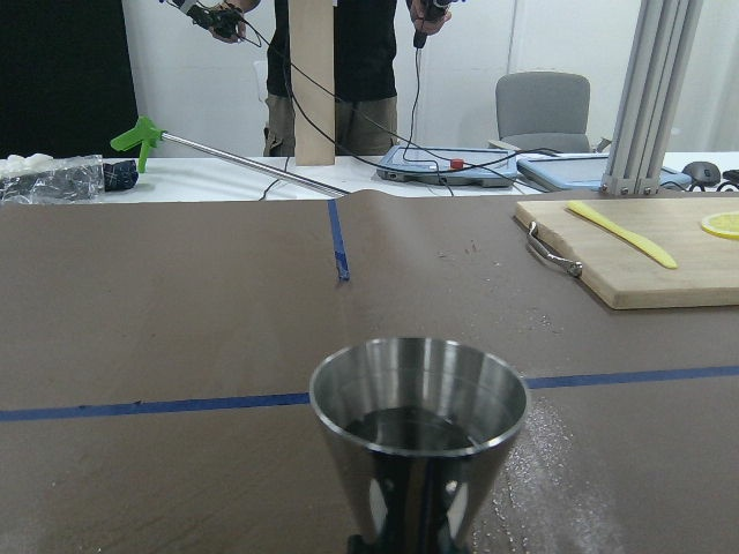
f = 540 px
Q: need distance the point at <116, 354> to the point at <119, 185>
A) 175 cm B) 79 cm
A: B
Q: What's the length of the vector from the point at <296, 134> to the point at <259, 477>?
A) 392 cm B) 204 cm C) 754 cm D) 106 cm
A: D
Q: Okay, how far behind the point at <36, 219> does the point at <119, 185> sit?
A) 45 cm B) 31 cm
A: A
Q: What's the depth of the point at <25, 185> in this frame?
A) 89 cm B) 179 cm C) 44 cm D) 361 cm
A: A
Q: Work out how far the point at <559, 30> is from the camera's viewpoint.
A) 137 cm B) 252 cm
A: B
